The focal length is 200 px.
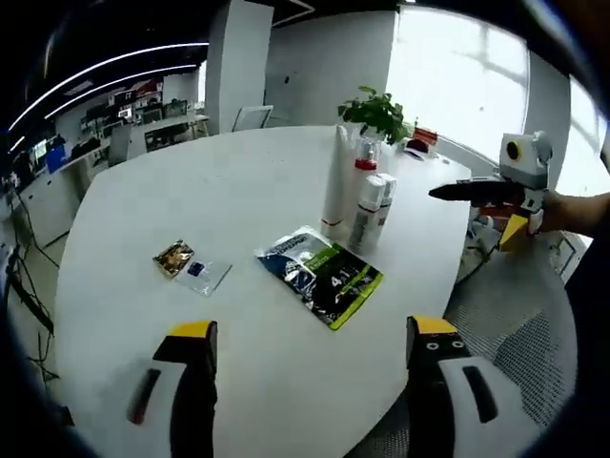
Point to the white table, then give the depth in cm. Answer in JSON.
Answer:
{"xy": [238, 192], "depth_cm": 44.1}

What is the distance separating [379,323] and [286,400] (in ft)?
0.47

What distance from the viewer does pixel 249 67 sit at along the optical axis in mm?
2080

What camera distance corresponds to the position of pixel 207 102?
2292mm

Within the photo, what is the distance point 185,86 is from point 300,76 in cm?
384.5

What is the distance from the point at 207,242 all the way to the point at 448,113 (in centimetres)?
258.7

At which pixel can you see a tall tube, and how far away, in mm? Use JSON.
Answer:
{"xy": [336, 180], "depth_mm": 276}

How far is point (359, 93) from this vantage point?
2206mm

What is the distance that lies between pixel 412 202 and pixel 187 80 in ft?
20.86

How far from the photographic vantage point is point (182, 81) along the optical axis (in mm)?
3605

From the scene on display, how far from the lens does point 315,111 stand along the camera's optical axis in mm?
2736

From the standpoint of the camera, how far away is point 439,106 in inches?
65.17

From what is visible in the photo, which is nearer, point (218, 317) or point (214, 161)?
point (218, 317)

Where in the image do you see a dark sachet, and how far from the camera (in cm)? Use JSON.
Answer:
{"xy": [320, 274], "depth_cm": 27.3}

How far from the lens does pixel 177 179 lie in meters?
0.47

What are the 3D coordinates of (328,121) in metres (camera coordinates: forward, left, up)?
(2.709, -0.276, 1.590)

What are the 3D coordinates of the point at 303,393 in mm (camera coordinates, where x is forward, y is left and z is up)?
(149, 6, -162)

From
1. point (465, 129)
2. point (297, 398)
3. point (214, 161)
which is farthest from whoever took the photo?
point (465, 129)

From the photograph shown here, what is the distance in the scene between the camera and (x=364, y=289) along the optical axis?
0.854 feet

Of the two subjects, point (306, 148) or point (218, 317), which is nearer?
point (218, 317)
